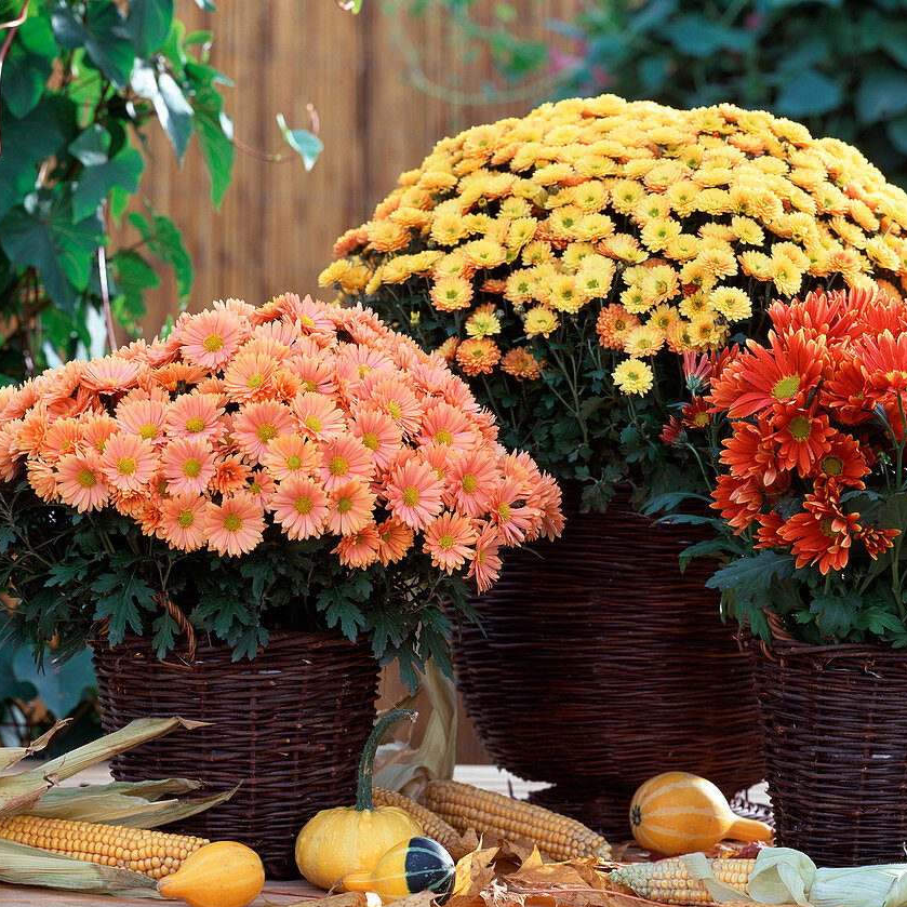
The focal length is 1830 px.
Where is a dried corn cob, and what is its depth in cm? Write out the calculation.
Pixel: (511, 821)
Edges: (424, 791), (610, 851)
Span in pixels = √((610 − 424)² + (851 − 791)²) = 195 px
Physical span ≈ 14.6 cm
Depth = focal length × physical span / span in pixels = 1830 × 14.6 / 195 = 137.0 cm
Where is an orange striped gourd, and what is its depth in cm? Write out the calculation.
Pixel: (687, 815)
Edges: (630, 807), (771, 830)
Span in pixels = √((771 − 630)² + (830 − 807)²) = 143 px
Physical span ≈ 10.7 cm
Depth = focal length × physical span / span in pixels = 1830 × 10.7 / 143 = 136.9 cm
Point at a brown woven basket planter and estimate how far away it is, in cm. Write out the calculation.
Pixel: (607, 668)
Edges: (523, 554), (729, 795)
Span in pixels = √((729 − 523)² + (795 − 554)²) = 317 px
Physical span ≈ 25.1 cm
Depth = focal length × physical span / span in pixels = 1830 × 25.1 / 317 = 144.9 cm
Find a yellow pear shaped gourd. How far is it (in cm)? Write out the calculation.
Pixel: (354, 827)
Edges: (318, 884), (413, 714)
Span in pixels = √((413 − 318)² + (884 − 714)²) = 195 px
Physical span ≈ 13.3 cm
Depth = focal length × physical span / span in pixels = 1830 × 13.3 / 195 = 124.8 cm
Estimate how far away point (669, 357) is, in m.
1.397
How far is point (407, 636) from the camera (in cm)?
127.0
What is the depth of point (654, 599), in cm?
142.6
